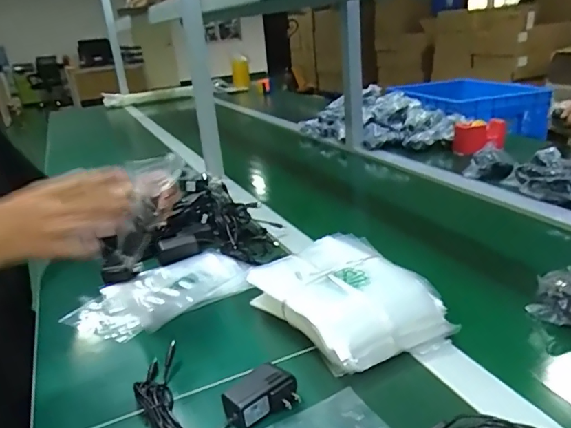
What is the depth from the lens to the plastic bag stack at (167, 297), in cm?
72.2
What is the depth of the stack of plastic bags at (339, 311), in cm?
62.8
